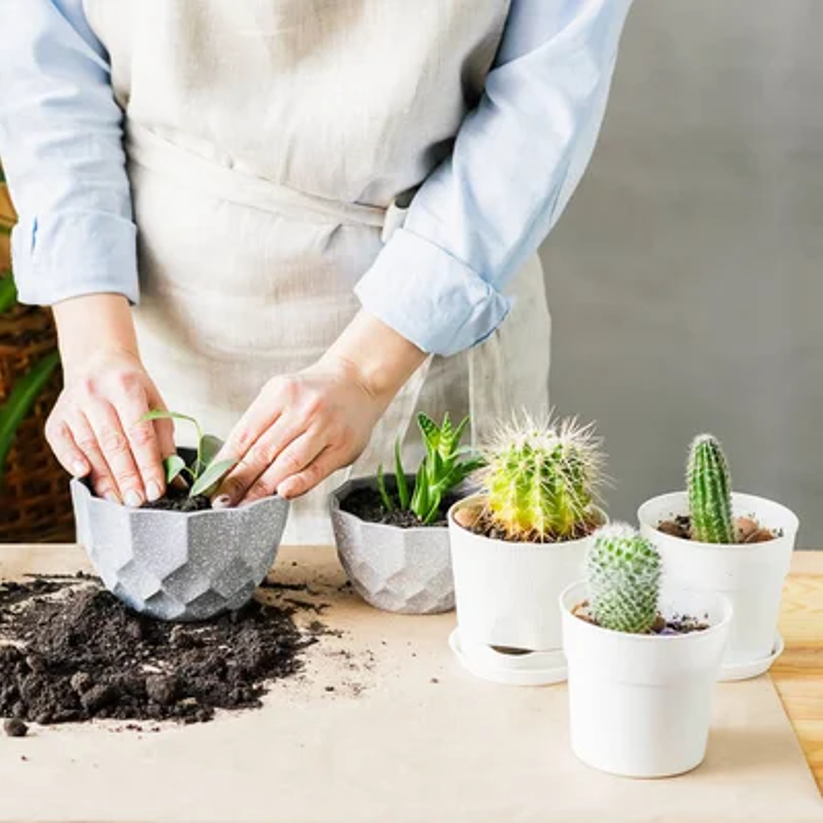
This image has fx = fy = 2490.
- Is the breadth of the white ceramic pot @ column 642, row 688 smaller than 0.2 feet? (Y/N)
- N.
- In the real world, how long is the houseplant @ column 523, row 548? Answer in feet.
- ~0.5 feet.
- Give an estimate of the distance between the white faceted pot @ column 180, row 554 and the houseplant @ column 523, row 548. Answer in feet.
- ~0.7 feet.
